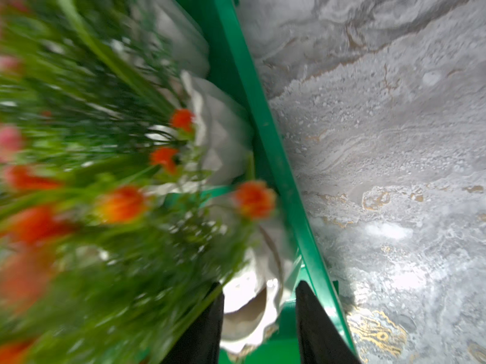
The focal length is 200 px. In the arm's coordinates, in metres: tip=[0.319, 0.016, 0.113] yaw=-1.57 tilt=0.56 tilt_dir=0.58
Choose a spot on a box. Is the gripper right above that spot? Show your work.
Box: at (261, 126)
Going straight down, the gripper lands at: (275, 274)
Gap right in the picture ≈ -0.014 m
Gap up in the picture ≈ 0.083 m
Picture right, in the arm's axes = (cos(yaw), sin(yaw)) = (cos(-1.57), sin(-1.57)) = (0.001, -1.000)
Picture up, in the arm's axes = (-sin(yaw), cos(yaw)) = (1.000, 0.001)
Move = gap right × picture right + gap up × picture up = -0.014 × (0.001, -1.000) + 0.083 × (1.000, 0.001) = (0.083, 0.014) m
New position = tip + move = (0.319, 0.016) + (0.083, 0.014) = (0.402, 0.030) m
Length of the move = √(0.083² + 0.014²) = 0.084 m
Lined up (within 0.02 m)? 0.084 ≥ 0.02, so no
